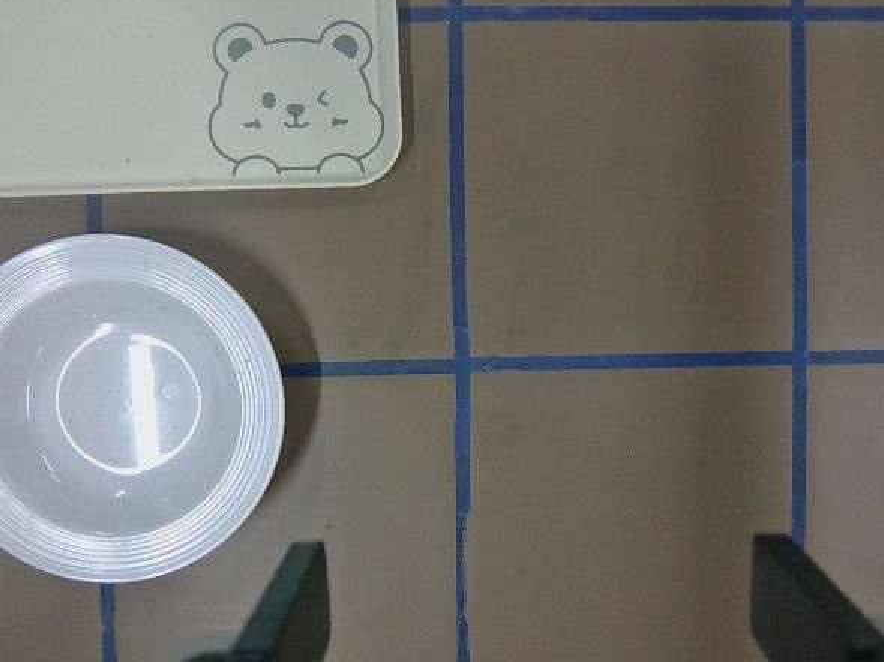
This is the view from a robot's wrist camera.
Query: How should I move, left or right, to get my gripper in line with the plate at <141, 391>? Answer in a sentence.
Result: Aligning the TCP with the plate at <141, 391> requires a shift to the left.
Query: In the direction the gripper is pointing, how far off is the plate at <141, 391>? Measure in mm. Answer in a sentence.
Result: Moving straight along its axis, the tool tip reaches the level of the plate at <141, 391> after 304mm.
